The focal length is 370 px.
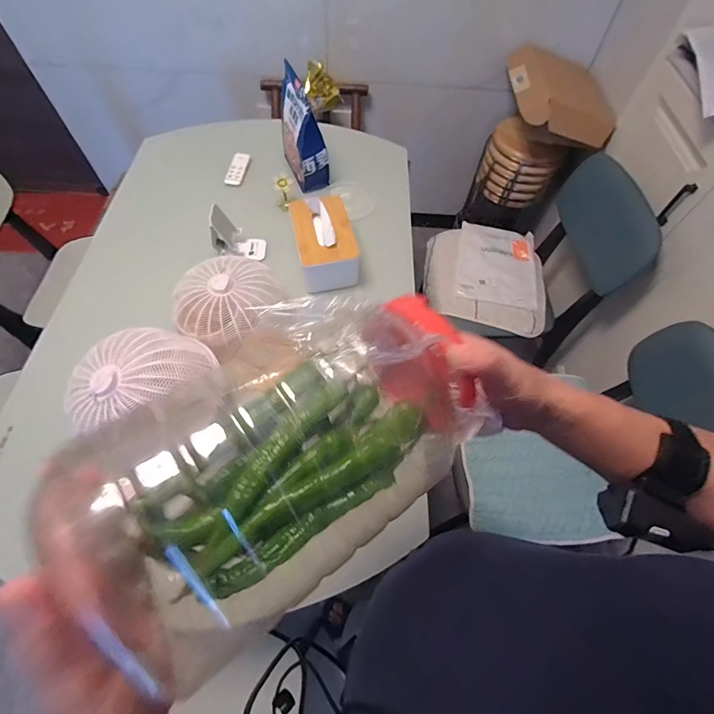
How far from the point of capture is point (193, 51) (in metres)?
1.590

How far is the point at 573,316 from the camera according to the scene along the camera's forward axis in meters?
1.213

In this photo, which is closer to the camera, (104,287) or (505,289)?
(104,287)

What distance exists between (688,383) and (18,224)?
6.473 ft

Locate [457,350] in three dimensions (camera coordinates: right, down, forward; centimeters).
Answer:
(7.0, -0.4, 26.1)

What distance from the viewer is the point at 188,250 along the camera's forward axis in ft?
3.048

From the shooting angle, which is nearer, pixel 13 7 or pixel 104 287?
pixel 104 287

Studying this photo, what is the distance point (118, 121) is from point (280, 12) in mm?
909

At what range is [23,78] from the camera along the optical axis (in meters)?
1.820

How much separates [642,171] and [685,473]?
127.4cm

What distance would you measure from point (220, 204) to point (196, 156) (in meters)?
0.235

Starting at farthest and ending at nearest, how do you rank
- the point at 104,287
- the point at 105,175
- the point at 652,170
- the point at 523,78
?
the point at 105,175 > the point at 523,78 > the point at 652,170 > the point at 104,287

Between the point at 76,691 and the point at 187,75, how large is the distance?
2131 mm

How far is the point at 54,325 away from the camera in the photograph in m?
0.787

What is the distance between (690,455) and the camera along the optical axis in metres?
0.300

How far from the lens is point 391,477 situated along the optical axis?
0.303 meters

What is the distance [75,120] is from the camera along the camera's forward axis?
170.0 cm

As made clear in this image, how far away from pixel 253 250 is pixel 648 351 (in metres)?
0.975

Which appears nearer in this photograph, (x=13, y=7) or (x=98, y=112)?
(x=13, y=7)

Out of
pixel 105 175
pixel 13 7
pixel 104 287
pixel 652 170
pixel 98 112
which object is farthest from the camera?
pixel 105 175

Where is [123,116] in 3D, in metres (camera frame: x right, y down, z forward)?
(-1.086, -1.121, 1.733)

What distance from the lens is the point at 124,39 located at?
1550mm

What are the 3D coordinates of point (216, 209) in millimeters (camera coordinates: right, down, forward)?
(-317, -334, 843)
